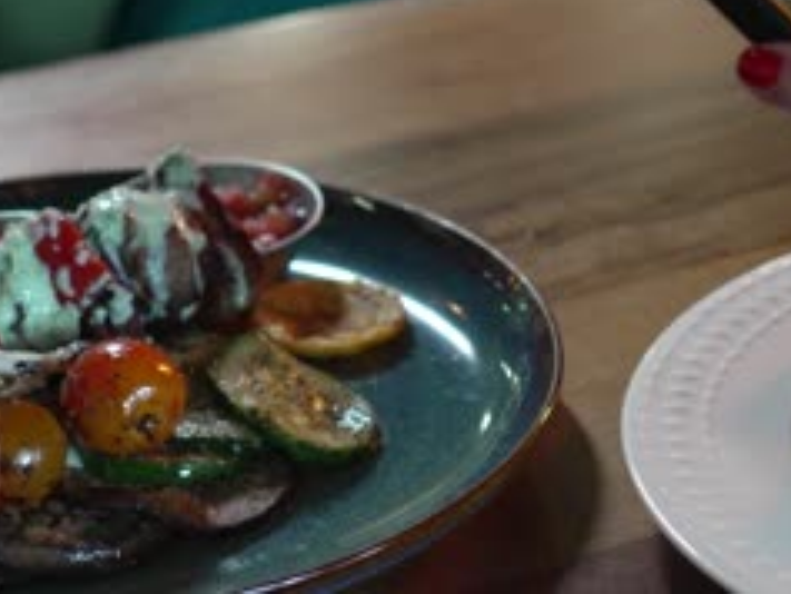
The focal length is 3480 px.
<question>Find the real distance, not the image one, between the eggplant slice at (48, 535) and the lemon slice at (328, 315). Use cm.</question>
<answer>I get 14.5 cm.</answer>
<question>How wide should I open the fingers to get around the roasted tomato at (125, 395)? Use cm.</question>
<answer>Approximately 3.0 cm.</answer>
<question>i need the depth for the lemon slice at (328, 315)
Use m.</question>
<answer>About 0.982 m from the camera.</answer>
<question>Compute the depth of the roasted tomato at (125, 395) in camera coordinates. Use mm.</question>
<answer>Roughly 876 mm from the viewpoint.</answer>
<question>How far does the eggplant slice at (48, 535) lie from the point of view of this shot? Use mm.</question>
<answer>859 mm from the camera.</answer>
